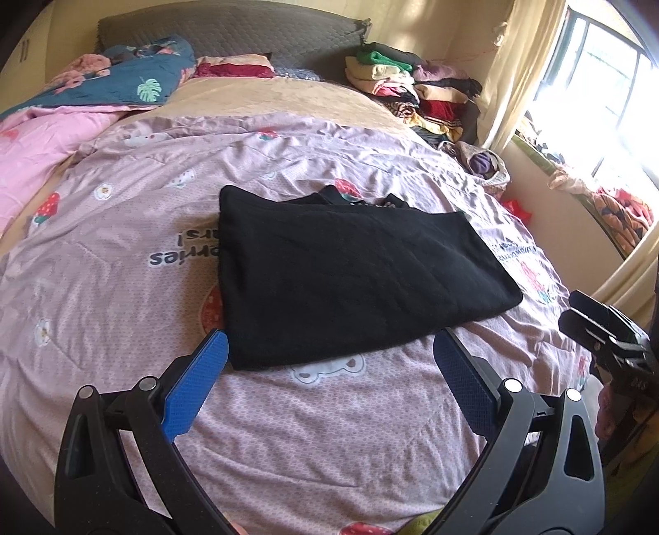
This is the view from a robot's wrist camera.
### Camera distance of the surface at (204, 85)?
~35.5 in

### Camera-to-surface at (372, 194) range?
~18.0 in

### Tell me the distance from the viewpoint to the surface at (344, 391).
~8.1 in

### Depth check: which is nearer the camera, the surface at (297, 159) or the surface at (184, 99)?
the surface at (297, 159)

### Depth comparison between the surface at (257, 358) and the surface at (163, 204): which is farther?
the surface at (163, 204)

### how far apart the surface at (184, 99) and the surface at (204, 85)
~11.6 in

